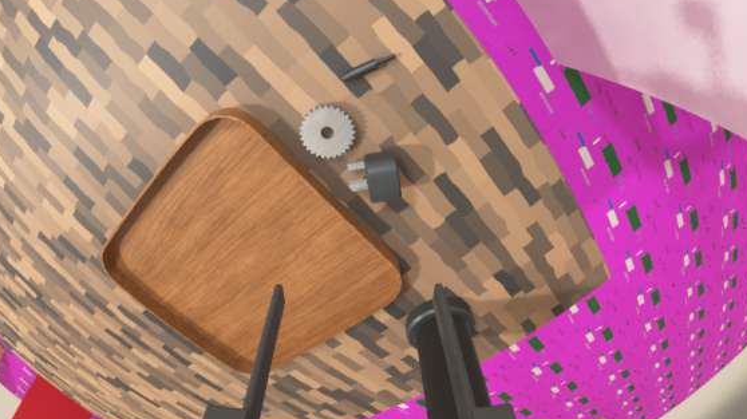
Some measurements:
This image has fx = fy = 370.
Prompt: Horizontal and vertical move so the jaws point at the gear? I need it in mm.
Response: Left by 22 millimeters; up by 30 millimeters.

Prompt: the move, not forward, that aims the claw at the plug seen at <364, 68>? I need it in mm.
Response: Right by 6 millimeters; up by 77 millimeters.

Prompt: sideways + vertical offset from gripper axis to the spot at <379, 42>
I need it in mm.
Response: Right by 19 millimeters; up by 100 millimeters.

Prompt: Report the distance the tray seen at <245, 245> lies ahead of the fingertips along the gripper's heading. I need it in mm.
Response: 204 millimeters.

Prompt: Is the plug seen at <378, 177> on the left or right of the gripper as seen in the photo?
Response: Right.

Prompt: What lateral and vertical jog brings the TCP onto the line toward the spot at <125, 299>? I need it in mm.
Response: Left by 334 millimeters; down by 215 millimeters.

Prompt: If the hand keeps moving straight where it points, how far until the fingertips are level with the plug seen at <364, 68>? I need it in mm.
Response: 194 millimeters.

